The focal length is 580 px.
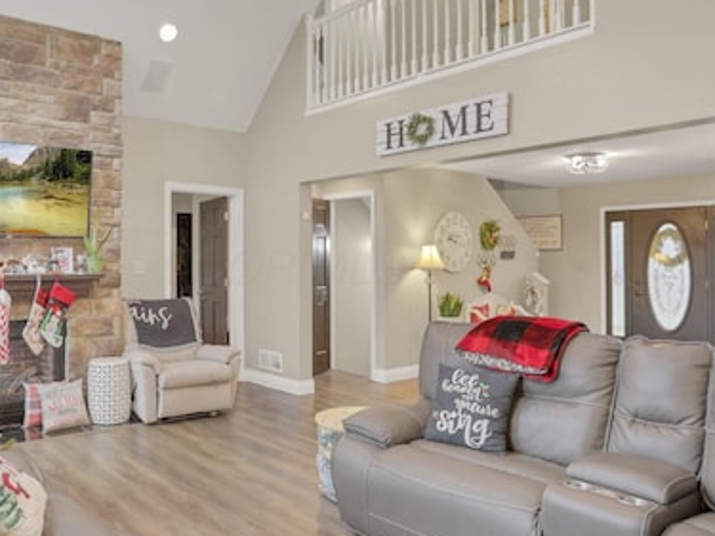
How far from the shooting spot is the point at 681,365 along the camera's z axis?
95.5 inches

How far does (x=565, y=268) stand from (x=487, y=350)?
6417 mm

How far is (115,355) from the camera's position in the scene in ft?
17.1

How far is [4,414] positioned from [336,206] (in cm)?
417

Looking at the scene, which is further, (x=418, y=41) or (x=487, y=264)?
(x=487, y=264)

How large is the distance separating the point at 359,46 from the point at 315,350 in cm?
337

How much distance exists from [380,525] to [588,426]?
984mm

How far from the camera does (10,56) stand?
4584 millimetres

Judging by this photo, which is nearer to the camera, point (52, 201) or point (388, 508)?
point (388, 508)

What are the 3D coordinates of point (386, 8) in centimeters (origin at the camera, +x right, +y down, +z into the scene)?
(23, -232, 526)

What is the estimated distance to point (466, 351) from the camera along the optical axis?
2940 millimetres

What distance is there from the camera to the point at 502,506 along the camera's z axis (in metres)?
2.24

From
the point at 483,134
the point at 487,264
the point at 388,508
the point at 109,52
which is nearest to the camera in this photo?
the point at 388,508

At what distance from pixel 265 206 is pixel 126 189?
1481 mm

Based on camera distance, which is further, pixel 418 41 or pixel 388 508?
pixel 418 41

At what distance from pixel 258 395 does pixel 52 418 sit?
2.01m

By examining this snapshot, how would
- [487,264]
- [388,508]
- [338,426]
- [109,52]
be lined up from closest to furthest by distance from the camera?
[388,508]
[338,426]
[109,52]
[487,264]

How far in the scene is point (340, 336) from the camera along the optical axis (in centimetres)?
717

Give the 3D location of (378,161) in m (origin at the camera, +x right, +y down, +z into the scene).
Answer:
(0.16, -0.92, 5.08)

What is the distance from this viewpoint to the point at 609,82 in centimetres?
376

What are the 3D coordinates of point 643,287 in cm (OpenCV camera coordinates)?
(375, 26, 832)

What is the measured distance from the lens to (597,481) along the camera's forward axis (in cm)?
218

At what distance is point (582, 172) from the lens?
6.81 meters
